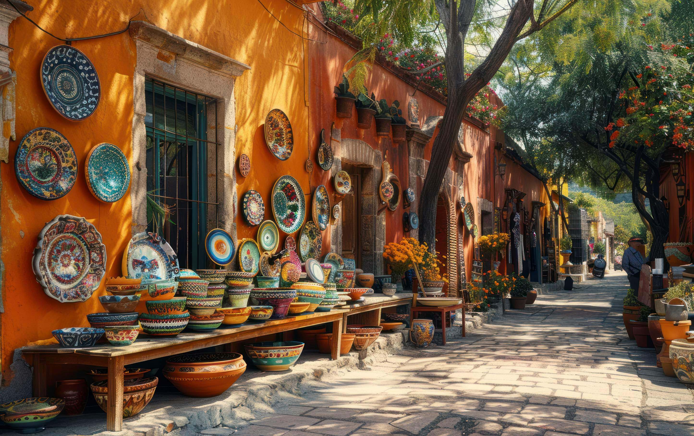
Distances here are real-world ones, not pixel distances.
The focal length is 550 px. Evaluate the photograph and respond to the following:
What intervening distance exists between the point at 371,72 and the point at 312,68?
1.70 metres

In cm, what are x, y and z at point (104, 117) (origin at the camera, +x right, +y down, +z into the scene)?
(-172, -72, 389)

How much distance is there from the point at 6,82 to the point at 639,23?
1131 centimetres

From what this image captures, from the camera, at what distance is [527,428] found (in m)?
3.68

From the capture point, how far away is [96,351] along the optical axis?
3.09 metres

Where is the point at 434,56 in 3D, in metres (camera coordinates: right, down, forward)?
(1.74, -3.19, 10.83)

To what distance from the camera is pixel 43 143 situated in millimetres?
3432

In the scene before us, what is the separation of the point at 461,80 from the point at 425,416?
5.53m

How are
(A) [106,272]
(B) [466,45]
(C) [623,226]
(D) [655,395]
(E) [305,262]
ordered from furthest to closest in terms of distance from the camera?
(C) [623,226]
(B) [466,45]
(E) [305,262]
(D) [655,395]
(A) [106,272]

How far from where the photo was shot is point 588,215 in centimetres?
3177

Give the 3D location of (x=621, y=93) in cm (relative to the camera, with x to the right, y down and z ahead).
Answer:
(612, -277, 1218)

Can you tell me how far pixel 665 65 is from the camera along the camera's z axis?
1029 centimetres

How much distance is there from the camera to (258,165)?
5.54m

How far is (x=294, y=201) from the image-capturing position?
19.8 ft

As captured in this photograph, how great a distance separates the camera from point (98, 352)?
3074mm

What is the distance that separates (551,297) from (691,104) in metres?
8.94

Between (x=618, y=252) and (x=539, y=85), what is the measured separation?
28.6 m

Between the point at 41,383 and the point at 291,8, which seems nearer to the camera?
the point at 41,383

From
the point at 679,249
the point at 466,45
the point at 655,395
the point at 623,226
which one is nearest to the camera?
the point at 655,395

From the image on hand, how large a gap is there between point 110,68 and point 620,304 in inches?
510

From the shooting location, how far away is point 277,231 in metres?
5.74

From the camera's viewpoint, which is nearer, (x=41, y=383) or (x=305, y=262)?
(x=41, y=383)
